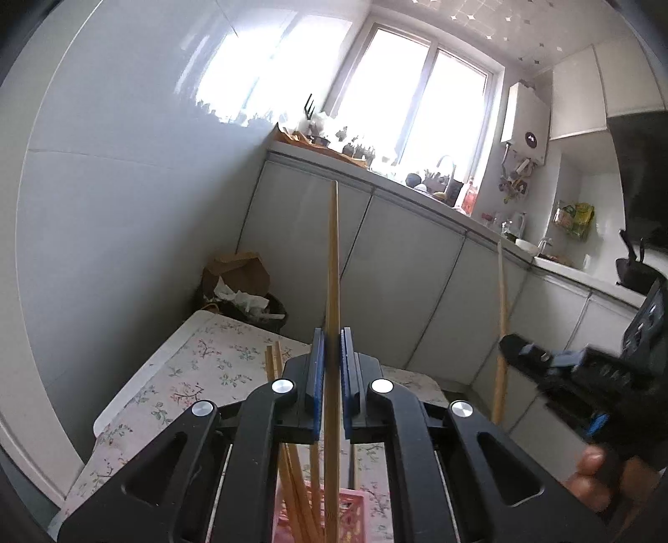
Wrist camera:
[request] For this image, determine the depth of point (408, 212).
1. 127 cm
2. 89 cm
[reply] 2
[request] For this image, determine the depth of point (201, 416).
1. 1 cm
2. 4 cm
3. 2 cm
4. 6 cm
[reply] 4
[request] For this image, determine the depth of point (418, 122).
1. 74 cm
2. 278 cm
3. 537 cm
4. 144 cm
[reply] 4
